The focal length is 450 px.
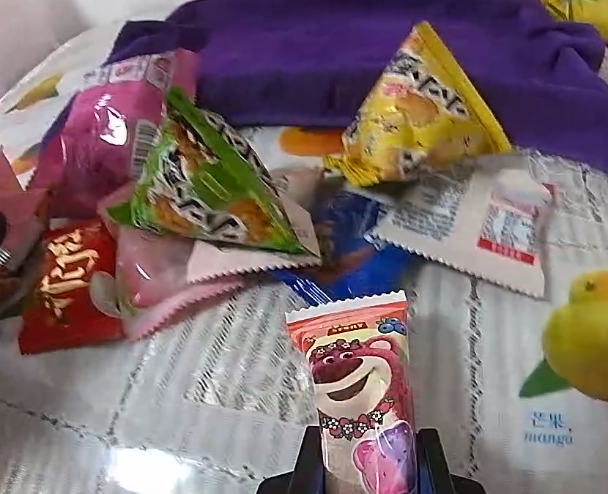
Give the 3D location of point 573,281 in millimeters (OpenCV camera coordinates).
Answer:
(110, 11, 161)

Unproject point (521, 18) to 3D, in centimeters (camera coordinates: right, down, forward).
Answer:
(17.0, -20.2, 31.4)

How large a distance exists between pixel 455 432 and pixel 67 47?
0.668m

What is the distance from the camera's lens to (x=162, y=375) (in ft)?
0.521

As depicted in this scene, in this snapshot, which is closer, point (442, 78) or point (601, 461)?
point (601, 461)

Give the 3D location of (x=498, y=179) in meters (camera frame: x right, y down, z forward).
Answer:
(0.090, -0.034, 0.198)

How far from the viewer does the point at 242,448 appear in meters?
0.134

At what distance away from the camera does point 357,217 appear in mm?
179

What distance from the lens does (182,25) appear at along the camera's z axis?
0.369 metres

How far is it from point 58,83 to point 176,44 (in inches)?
6.90

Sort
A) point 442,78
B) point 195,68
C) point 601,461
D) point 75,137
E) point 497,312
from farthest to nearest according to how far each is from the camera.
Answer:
point 195,68 > point 75,137 > point 442,78 > point 497,312 > point 601,461

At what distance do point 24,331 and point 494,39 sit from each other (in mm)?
378

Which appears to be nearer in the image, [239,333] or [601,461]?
[601,461]

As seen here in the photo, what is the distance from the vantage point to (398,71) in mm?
178

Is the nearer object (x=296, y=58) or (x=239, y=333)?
(x=239, y=333)

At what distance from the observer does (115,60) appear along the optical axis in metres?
0.317

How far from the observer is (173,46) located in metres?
0.356

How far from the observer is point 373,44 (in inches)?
13.12

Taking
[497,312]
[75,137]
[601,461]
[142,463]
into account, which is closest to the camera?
[601,461]

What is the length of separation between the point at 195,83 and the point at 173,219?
0.116 m

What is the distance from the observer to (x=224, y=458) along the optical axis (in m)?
0.133

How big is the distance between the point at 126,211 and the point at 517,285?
0.159 metres

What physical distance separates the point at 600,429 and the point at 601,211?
0.119 metres
